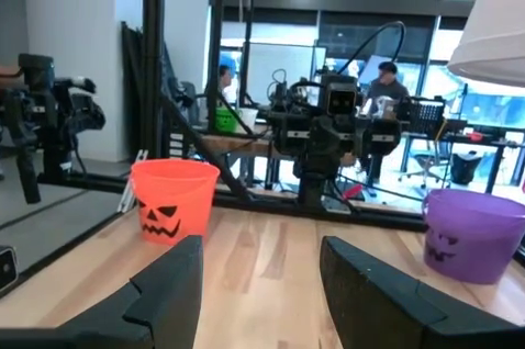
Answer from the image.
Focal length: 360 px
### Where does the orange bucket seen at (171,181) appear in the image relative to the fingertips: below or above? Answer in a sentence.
In the image, the orange bucket seen at (171,181) is above the fingertips.

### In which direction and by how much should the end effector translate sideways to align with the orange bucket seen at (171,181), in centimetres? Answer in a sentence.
To be in line with the orange bucket seen at (171,181), the fingertips should slide 11.0 cm left.

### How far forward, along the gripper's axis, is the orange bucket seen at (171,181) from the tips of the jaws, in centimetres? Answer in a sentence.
The forward offset of the orange bucket seen at (171,181) from the gripper's fingertips along the approach axis is 41.6 cm.

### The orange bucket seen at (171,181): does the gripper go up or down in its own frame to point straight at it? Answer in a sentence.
For pointing at the orange bucket seen at (171,181), the required vertical shift in the end effector's frame is down.

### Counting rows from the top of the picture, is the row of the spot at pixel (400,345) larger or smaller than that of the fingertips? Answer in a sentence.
The row number is larger for the spot at pixel (400,345).

